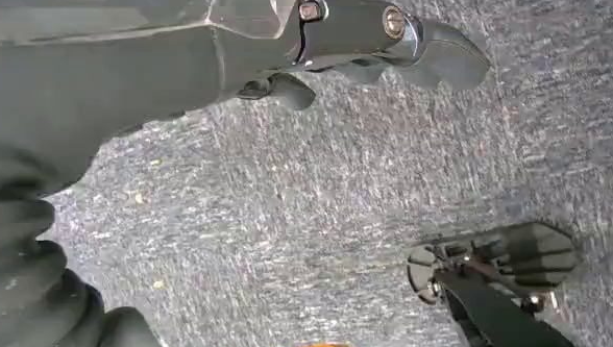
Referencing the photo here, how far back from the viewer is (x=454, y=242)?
2.007 ft

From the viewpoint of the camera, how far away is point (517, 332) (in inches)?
12.76

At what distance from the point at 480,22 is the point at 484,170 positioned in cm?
19.8

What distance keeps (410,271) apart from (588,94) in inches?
13.63

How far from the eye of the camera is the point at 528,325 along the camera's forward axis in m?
0.33

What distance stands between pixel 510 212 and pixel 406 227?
0.511 ft

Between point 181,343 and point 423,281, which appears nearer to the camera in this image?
point 423,281

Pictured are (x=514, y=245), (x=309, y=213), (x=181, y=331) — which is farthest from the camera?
(x=181, y=331)

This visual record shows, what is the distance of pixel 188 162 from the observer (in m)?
0.86

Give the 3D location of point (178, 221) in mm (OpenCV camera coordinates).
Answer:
(-240, 93, 891)

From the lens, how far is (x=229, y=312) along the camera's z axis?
868 millimetres

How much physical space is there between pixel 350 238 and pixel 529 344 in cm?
42.6

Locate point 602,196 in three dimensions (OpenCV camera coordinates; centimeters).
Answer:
(38.0, 2.9, 52.7)

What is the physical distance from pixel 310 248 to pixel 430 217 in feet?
0.71

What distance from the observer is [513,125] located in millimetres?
568

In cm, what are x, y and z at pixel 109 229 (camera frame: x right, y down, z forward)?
(-40.6, 11.9, 99.0)

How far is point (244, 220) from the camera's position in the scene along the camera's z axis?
2.670ft

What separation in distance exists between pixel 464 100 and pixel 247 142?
37.0 centimetres

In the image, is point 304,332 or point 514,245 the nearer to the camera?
point 514,245

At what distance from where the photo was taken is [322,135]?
712mm

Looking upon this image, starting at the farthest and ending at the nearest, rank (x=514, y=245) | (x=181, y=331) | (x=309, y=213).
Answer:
(x=181, y=331)
(x=309, y=213)
(x=514, y=245)

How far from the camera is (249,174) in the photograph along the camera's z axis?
79.3 centimetres

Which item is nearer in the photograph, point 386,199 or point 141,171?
point 386,199
